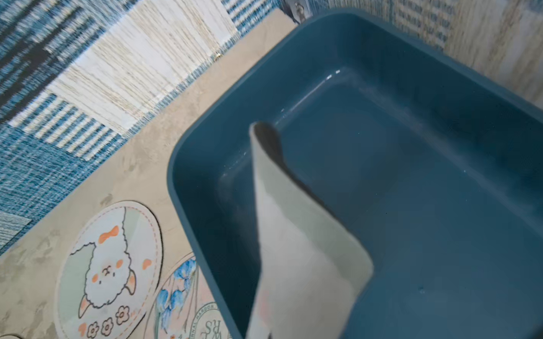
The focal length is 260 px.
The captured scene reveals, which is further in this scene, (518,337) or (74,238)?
(74,238)

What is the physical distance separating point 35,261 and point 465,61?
24.24 inches

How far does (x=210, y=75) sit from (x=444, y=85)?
32.5cm

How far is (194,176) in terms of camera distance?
292 mm

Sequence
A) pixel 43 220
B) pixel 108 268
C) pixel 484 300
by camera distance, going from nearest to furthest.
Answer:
1. pixel 484 300
2. pixel 108 268
3. pixel 43 220

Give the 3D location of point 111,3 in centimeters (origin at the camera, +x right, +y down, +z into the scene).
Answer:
(-19.6, -19.2, 35.5)

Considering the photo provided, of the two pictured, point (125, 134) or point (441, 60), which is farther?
point (125, 134)

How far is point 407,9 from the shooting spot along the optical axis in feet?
0.846

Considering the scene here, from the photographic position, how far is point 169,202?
0.358 metres

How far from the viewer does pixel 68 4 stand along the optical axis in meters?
0.340

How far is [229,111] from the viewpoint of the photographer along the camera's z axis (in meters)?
0.291

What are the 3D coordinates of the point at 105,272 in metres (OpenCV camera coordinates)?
(-0.215, 0.128, 0.354)

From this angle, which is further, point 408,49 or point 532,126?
point 408,49

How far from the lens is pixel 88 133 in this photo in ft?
1.453

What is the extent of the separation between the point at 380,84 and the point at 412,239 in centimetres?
16.1

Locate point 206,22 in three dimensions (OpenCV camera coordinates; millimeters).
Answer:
(-96, -206, 415)

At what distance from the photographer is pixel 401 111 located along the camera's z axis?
267 mm

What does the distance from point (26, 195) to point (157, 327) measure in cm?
33.6

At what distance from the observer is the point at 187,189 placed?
275 mm

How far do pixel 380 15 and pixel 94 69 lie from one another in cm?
38.2

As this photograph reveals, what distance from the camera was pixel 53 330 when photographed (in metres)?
0.356

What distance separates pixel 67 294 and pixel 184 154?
265 mm

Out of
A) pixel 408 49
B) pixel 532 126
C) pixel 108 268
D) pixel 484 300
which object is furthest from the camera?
pixel 108 268
